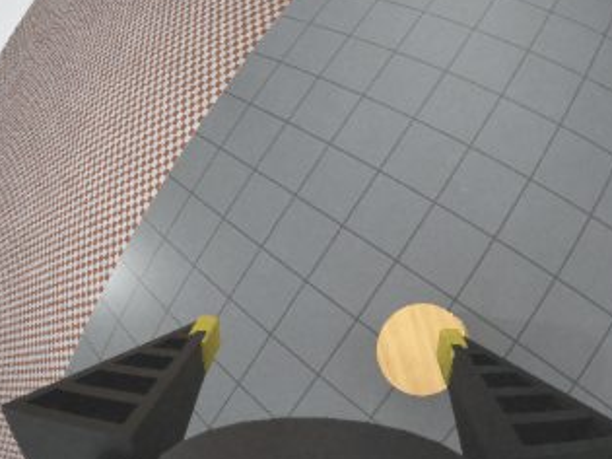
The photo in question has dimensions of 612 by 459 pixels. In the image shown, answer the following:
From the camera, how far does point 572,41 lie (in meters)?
0.217

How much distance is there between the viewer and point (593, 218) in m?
0.192

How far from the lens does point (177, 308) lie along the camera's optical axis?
291 mm

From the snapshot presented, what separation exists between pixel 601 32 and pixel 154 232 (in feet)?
1.133

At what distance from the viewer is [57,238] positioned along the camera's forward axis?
1.857 m

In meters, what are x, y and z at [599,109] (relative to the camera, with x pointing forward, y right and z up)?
(0.202, 0.166, 0.072)

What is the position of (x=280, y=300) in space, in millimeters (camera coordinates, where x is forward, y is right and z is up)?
(258, -15, -43)

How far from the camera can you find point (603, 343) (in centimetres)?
17.5

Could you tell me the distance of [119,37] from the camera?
2.080 m

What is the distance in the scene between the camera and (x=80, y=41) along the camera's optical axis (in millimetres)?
2311

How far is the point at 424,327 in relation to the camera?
0.611ft

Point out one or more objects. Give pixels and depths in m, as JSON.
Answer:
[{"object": "cylinder", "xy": [414, 347], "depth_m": 0.186}]
